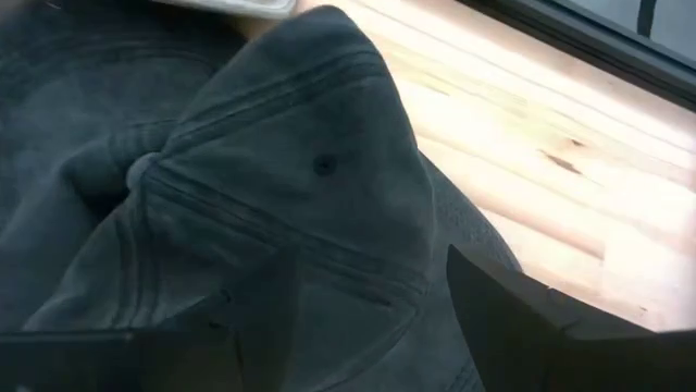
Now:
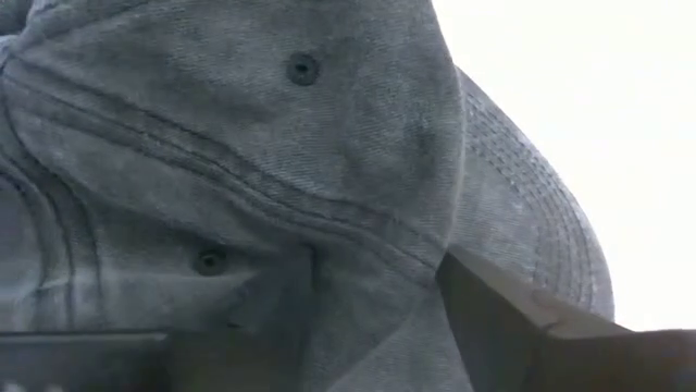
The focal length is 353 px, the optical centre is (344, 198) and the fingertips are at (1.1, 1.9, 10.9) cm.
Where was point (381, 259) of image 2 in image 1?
[390, 293]
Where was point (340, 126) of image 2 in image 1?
[353, 205]
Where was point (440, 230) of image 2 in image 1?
[426, 268]
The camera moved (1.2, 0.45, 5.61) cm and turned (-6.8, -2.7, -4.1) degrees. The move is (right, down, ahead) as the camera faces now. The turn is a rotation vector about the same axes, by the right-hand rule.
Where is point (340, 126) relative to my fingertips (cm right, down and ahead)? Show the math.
In image 1: (353, 205)
Lens distortion: small
Without the rotation = (353, 205) rotated by (6.8, 2.7, 4.1) degrees = (371, 164)
Parallax in y = 164 - 126 = 38 px
Pixels from centre = 164 - 198 = -34 px
Depth = (focal length · move down - pixels from centre · move ahead) / parallax = (353 · 0.45 - (-34) · 5.61) / 38 = (158.85 - (-190.74)) / 38 = 349.59 / 38 = 9.2 cm
Right of the camera = (x - centre x) · depth / focal length = (340 - 344) · 9.2 / 353 = -0.1 cm
Down from the camera = (y - centre y) · depth / focal length = (126 - 198) · 9.2 / 353 = -1.9 cm
Offset = (right, down, depth) - fingertips = (-0.1, -1.9, 9.2) - (1.1, 1.9, 10.9) = (-1.2, -3.8, -1.7) cm
Would the fingertips close on that exact spot? no
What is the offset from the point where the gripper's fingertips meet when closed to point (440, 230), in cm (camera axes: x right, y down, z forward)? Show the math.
In image 1: (426, 268)
Lens distortion: small
Without the rotation = (426, 268) rotated by (6.8, 2.7, 4.1) degrees = (438, 232)
Parallax in x = 438 - 440 = -2 px, too small to triangulate
Estimated depth ≈ 9.5 cm
Right of the camera = (x - centre x) · depth / focal length = (440 - 344) · 9.5 / 353 = 2.6 cm
Down from the camera = (y - centre y) · depth / focal length = (230 - 198) · 9.5 / 353 = 0.9 cm
Offset = (right, down, depth) - fingertips = (2.6, 0.9, 9.5) - (1.1, 1.9, 10.9) = (1.5, -1.0, -1.4) cm
Would the fingertips close on that exact spot? maybe
